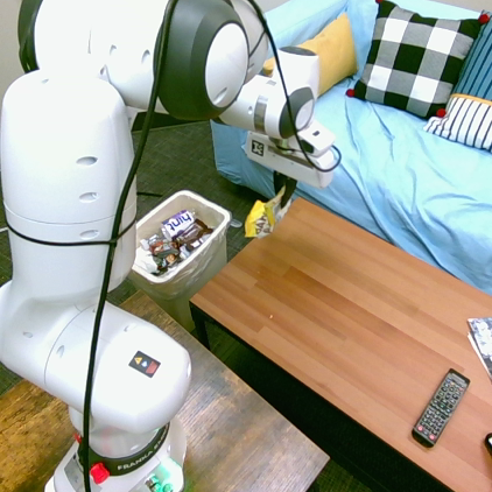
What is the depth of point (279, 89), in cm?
72.8
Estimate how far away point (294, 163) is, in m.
0.902
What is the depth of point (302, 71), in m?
0.755
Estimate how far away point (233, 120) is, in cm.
77.5
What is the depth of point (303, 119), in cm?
75.7
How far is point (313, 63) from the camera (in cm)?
76.7
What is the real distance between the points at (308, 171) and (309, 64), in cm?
21.0
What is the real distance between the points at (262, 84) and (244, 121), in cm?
6.9
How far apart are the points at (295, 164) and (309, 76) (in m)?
0.189
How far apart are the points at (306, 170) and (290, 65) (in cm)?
21.5
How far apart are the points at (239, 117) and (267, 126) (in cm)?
5.2
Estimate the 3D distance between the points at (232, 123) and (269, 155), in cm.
16.7
